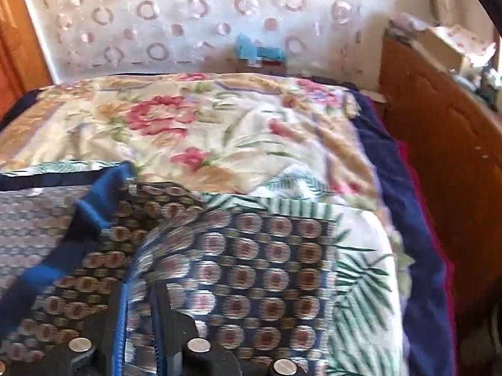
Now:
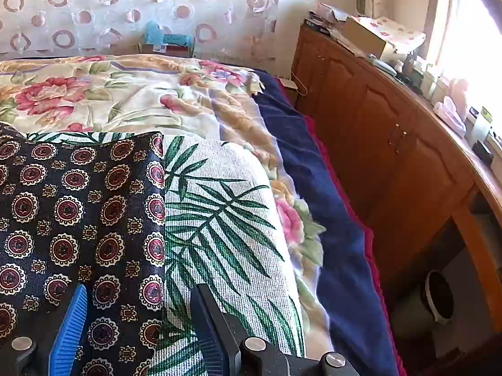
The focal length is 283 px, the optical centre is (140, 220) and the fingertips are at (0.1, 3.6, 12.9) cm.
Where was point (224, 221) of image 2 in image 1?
[362, 286]
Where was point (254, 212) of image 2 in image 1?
[381, 279]
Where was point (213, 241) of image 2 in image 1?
[354, 303]
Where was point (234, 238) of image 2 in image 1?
[367, 300]
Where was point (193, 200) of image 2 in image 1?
[341, 268]
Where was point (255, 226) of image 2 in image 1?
[381, 291]
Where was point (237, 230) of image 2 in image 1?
[370, 294]
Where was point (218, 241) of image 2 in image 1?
[358, 303]
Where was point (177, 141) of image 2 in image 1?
[326, 210]
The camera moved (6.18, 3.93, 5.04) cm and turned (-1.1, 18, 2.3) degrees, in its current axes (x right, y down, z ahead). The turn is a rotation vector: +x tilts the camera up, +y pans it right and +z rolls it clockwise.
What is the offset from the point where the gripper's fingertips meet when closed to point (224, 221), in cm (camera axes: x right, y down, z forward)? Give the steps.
In image 1: (362, 286)
Lens distortion: too large to triangulate
Estimated depth ≈ 14.8 cm
Right of the camera ≈ 4.6 cm
Down from the camera ≈ 0.1 cm
Offset = (right, down, depth) − fingertips = (4.6, 0.1, 14.8) − (0.1, 3.6, 12.9) = (4.5, -3.5, 1.9) cm
Between the fingers? no
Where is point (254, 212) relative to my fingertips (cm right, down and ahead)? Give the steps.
In image 1: (381, 279)
Lens distortion: too large to triangulate
Estimated depth ≈ 15.0 cm
Right of the camera ≈ 6.4 cm
Down from the camera ≈ -0.4 cm
Offset = (right, down, depth) − fingertips = (6.4, -0.4, 15.0) − (0.1, 3.6, 12.9) = (6.3, -4.0, 2.1) cm
Between the fingers? no
